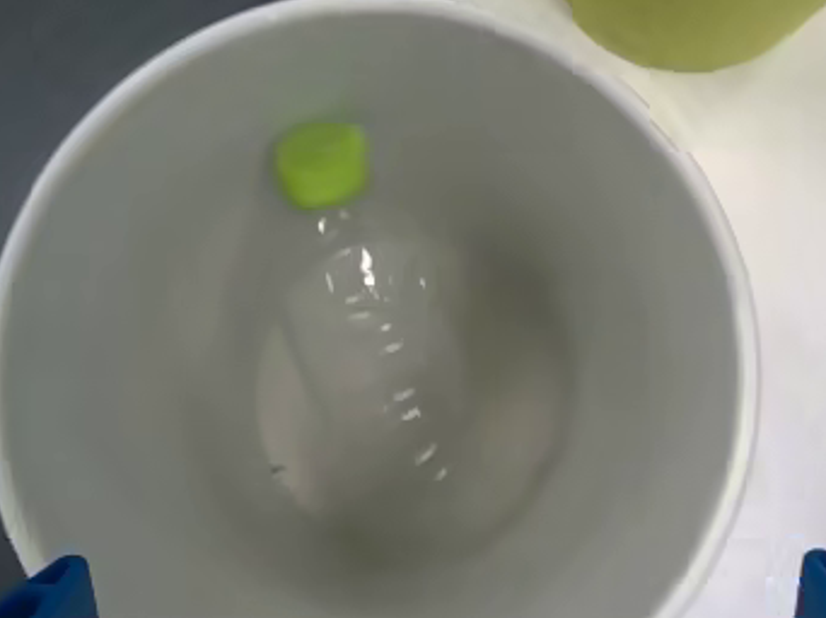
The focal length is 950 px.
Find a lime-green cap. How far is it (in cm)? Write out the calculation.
Position in the image: (305, 165)
Edge pixels: (276, 166), (368, 166)
Span in pixels = 368 - 276 = 92 px
Actual span ~ 3.1 cm
Depth = focal length * actual span / span in pixels = 950 * 3.1 / 92 = 32.0 cm
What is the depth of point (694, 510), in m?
0.258
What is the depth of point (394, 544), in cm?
45.5
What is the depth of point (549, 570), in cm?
34.3
